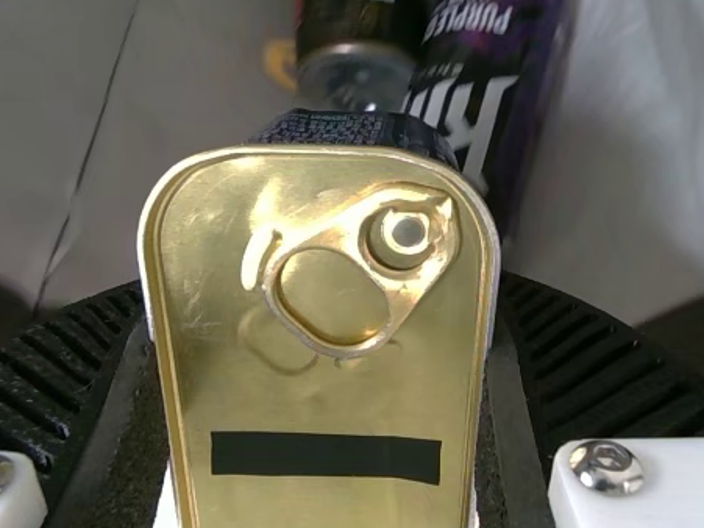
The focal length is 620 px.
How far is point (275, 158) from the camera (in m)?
0.09
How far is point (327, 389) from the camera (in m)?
0.10
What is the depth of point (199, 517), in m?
0.11
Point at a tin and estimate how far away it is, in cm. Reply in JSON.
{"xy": [319, 278], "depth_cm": 9.4}
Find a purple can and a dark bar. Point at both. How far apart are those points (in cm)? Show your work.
Purple can: at (492, 44), depth ≈ 23.7 cm
Dark bar: at (239, 453), depth ≈ 10.2 cm
Gap in the image plane ≈ 13.2 cm
Depth gap = 23.7 − 10.2 = 13.5 cm
Total distance = √(gap in the image plane² + depth gap²) = √(13.2² + 13.5²) = 18.9 cm
